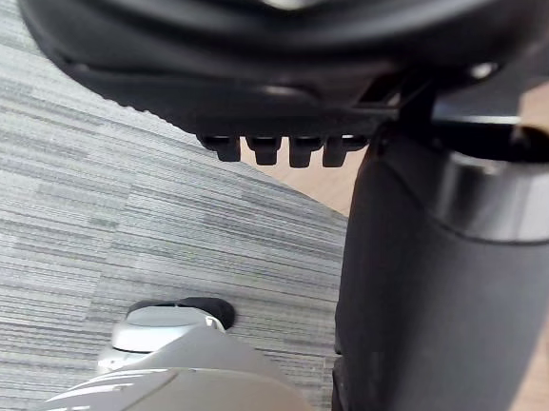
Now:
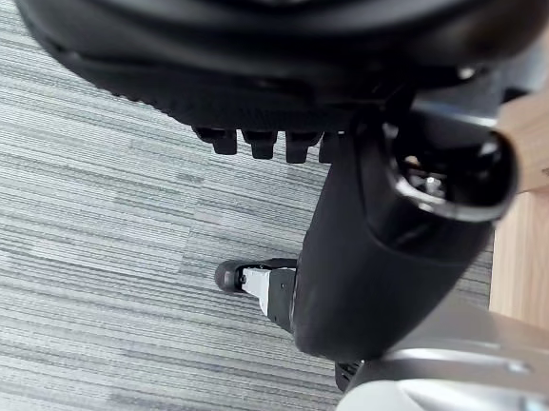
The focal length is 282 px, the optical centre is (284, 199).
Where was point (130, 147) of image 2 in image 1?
[38, 192]
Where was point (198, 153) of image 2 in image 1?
[114, 199]
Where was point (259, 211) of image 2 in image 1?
[175, 254]
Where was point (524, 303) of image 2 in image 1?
hidden
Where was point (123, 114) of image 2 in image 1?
[32, 159]
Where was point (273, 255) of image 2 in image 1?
[189, 295]
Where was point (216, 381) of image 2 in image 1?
out of view
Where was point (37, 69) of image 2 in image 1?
out of view
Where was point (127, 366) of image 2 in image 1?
out of view
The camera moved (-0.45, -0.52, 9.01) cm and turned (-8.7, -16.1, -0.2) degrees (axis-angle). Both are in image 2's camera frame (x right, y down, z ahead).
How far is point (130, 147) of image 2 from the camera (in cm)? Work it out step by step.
Match in image 1: (38, 192)
Lens distortion: small
Corrected for the turn = (38, 192) rotated by (8.7, 16.1, 0.2) degrees = (150, 153)
Disparity in x = 150 − 130 = 20 px
Pixels from centre = 150 − 284 = -134 px
Depth = (focal length × move right − pixels from centre × move ahead) / disparity = (282 × (-0.45) − (-134) × 9.01) / 20 = (-126.9 − (-1207.34)) / 20 = 1080.44 / 20 = 54.0 cm
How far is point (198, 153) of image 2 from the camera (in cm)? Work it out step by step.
Match in image 1: (114, 199)
Lens distortion: small
Corrected for the turn = (114, 199) rotated by (8.7, 16.1, 0.2) degrees = (207, 158)
Disparity in x = 207 − 198 = 9 px, too small to triangulate
Estimated depth ≈ 54.5 cm
